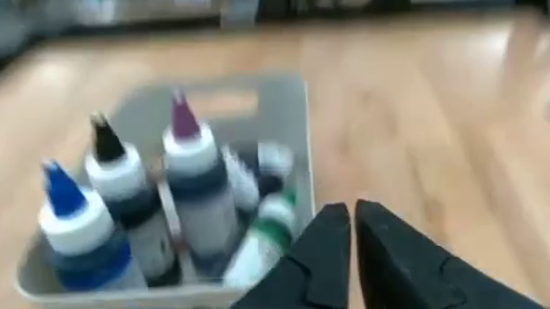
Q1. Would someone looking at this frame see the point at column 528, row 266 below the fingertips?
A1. Yes.

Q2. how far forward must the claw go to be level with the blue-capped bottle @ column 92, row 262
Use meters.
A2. 0.069 meters or so.

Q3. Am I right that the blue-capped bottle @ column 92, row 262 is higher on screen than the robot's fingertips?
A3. No.

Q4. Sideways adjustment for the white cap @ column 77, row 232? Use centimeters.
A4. Should be 10.8 centimeters to the left.

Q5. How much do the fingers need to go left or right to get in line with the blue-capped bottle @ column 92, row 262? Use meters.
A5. From here, 0.105 meters to the left.

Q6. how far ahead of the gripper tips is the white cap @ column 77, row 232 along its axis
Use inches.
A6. 2.7 inches from the fingertips.

